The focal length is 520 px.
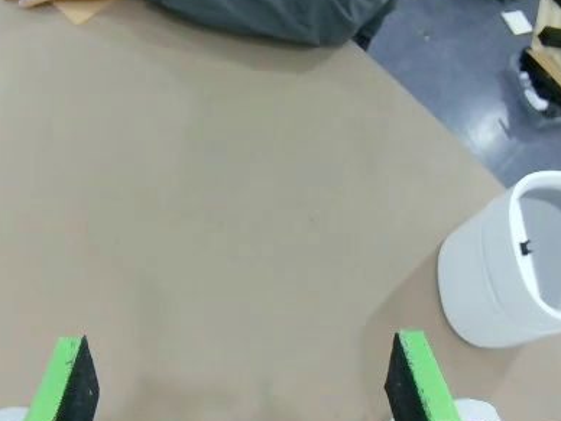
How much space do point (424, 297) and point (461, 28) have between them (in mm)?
1720

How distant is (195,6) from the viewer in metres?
0.54

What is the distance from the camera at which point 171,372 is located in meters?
0.43

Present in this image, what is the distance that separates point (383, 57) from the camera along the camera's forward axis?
1.77 metres

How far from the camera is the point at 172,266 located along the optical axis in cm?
46.8

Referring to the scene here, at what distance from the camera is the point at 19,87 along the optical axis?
0.51 meters

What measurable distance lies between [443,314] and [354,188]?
0.509 ft

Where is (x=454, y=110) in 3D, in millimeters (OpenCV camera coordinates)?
(608, -343, 1738)

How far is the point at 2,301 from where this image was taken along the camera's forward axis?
1.394 feet

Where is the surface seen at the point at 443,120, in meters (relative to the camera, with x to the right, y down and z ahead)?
(0.555, -0.301, 1.711)

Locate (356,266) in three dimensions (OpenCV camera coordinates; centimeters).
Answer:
(7.3, 5.4, 50.0)

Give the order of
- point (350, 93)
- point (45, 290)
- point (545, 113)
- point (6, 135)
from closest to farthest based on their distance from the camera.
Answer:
point (45, 290), point (6, 135), point (350, 93), point (545, 113)

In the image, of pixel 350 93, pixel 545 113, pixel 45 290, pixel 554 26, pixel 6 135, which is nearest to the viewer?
pixel 45 290

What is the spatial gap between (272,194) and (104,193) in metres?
0.16

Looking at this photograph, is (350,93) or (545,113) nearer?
(350,93)

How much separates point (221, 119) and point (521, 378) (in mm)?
413

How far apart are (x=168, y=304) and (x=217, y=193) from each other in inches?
4.63

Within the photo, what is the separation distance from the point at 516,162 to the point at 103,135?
157.5 centimetres

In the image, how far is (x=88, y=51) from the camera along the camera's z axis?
537 mm

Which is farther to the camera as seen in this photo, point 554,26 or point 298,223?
point 554,26

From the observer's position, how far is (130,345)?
43.5 centimetres

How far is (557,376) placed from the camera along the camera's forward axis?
49.4 cm
